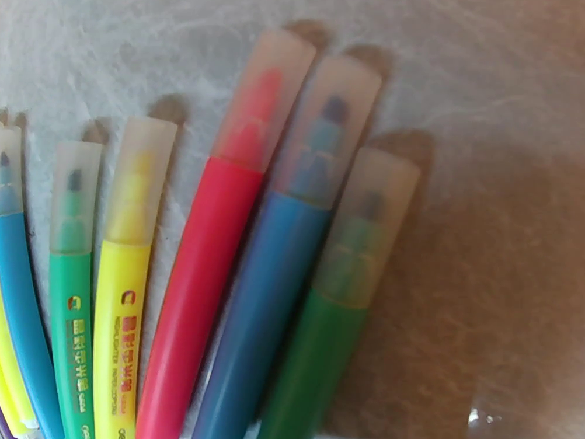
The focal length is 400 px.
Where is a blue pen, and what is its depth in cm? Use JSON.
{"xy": [337, 106], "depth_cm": 9.3}
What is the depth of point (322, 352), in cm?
9.4
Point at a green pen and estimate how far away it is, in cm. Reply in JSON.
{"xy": [77, 160], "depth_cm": 10.4}
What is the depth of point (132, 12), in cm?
10.0
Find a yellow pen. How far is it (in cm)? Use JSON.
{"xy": [148, 143], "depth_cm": 9.7}
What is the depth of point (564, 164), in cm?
8.3
